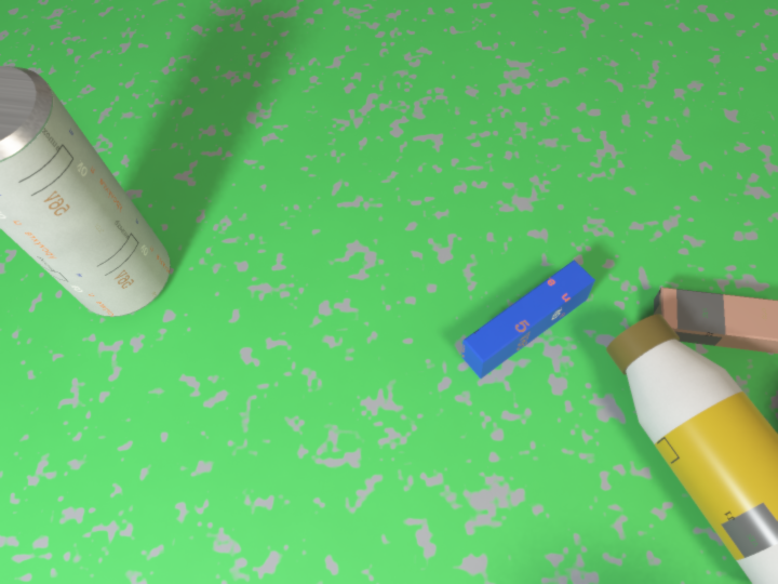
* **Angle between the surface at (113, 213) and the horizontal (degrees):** 90
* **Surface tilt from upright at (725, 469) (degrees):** 55
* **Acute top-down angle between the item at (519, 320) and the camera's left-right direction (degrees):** 36
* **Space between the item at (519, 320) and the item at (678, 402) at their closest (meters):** 0.03
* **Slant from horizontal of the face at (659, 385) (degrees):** 44
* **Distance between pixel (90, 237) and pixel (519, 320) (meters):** 0.20
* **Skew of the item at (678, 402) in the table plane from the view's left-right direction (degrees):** 64
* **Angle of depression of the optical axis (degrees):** 62
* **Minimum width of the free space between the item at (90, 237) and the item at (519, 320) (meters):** 0.17
